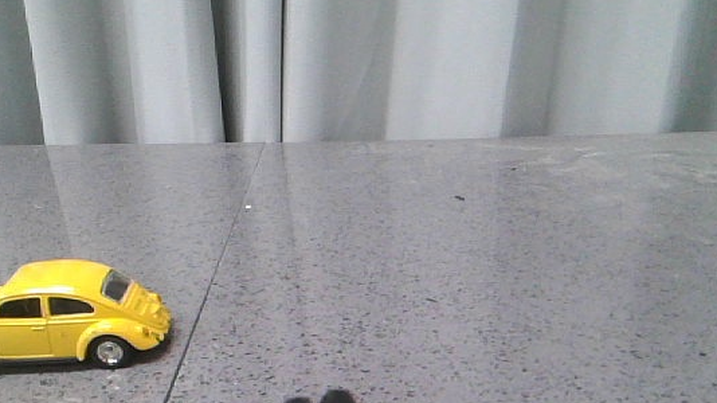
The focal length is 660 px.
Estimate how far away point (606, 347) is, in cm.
30.8
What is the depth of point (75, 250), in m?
0.43
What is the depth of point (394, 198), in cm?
51.0
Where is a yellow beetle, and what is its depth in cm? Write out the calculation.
Pixel: (58, 309)
Endpoints: (42, 260), (48, 359)
Size in the image = √((48 - 42)² + (359 - 260)²) = 99 px
Actual size ≈ 4.8 cm
Distance = focal length × actual size / size in the image = 660 × 4.8 / 99 = 32.0 cm
